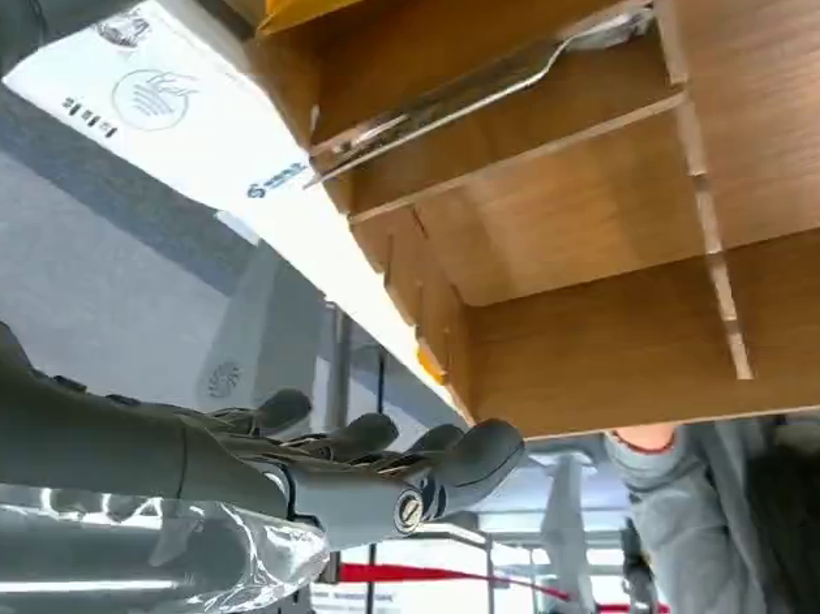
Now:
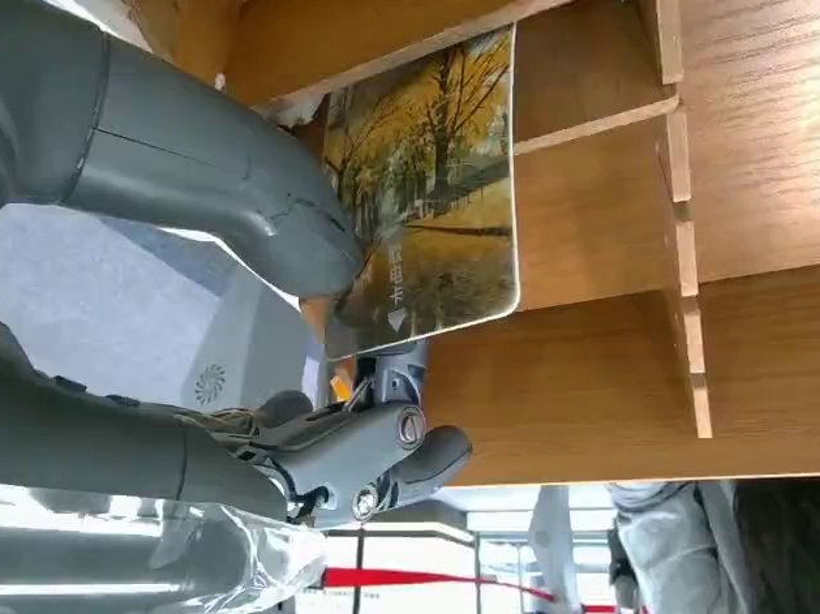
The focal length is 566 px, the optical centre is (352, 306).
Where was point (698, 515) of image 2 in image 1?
[709, 494]
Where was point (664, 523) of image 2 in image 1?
[675, 501]
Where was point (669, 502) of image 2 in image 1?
[680, 481]
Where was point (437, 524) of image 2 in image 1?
[449, 526]
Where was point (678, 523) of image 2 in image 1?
[689, 501]
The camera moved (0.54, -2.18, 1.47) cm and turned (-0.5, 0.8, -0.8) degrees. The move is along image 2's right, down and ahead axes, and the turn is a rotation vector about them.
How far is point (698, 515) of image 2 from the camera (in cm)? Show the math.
In image 1: (709, 494)
Lens distortion: small
Without the rotation = (709, 494) rotated by (0.5, -0.8, 0.8) degrees = (694, 492)
Shift in y = 492 - 515 = -23 px
Pixels from centre = 492 - 306 = 186 px
Depth = (focal length * move down - pixels from centre * move ahead) / shift = (566 * (-2.18) - 186 * 1.47) / (-23) = (-1233.88 - 273.42) / (-23) = -1507.3 / (-23) = 65.5 cm
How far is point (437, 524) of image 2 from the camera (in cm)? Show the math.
In image 1: (449, 526)
Lens distortion: small
Without the rotation = (449, 526) rotated by (0.5, -0.8, 0.8) degrees = (438, 521)
Shift in y = 521 - 524 = -3 px, too small to triangulate
Depth by eye ~ 505.2 cm
